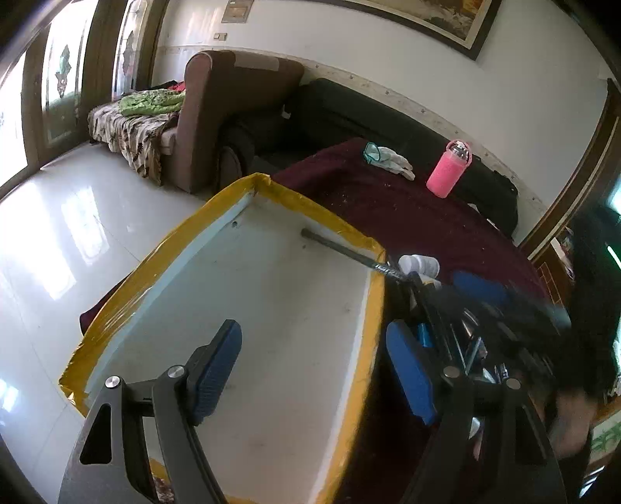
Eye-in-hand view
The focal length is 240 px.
[request] camera to pixel x=464, y=247 distance pls
In centimeters, please. Leave out the unit.
[reply] 62.0
[request] camera to pixel x=275, y=164 distance pls
In centimeters, please. Leave out the unit.
[reply] 124.5
[request] camera to pixel x=143, y=130 distance pls
In centimeters, please. Leave out the unit.
[reply] 110.4
[request] camera to pixel x=111, y=280 distance pls
In centimeters, please. Leave out the unit.
[reply] 84.7
